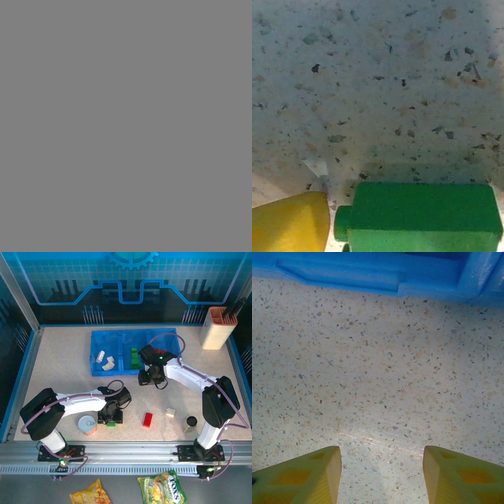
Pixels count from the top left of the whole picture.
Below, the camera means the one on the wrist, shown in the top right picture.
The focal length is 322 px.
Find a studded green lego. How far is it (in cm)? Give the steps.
Location: (420, 236)
Edge pixels: (338, 236), (501, 236)
Span in the image = 501 - 338 = 163 px
True span ≈ 4.2 cm
Distance from the camera = focal length × true span / span in the image = 322 × 4.2 / 163 = 8.3 cm
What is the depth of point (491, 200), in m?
0.086
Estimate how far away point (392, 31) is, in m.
0.070
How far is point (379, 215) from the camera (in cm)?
8.1
